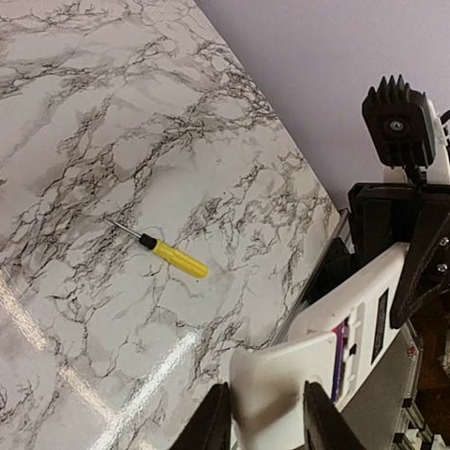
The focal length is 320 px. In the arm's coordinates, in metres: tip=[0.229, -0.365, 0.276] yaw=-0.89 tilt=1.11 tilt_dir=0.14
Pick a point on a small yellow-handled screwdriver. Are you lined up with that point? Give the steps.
Small yellow-handled screwdriver: at (175, 257)
Spot straight below the gripper: (267, 396)
Gap right in the image ≈ 0.095 m, ignoring height (the point only appears left of the landing spot because of the viewpoint)
Gap up in the image ≈ 0.148 m
Image right, in the arm's axes = (cos(yaw), sin(yaw)) = (cos(-0.89), sin(-0.89)) = (0.629, -0.777)
Image up, in the arm's axes = (-sin(yaw), cos(yaw)) = (0.777, 0.629)
Move = gap right * image right + gap up * image up = 0.095 * (0.629, -0.777) + 0.148 * (0.777, 0.629) = (0.175, 0.019) m
New position = tip + move = (0.229, -0.365) + (0.175, 0.019) = (0.404, -0.346) m
Length of the move = sqrt(0.175^2 + 0.019^2) = 0.176 m
Lined up (within 0.02 m)? 0.176 >= 0.02, so no
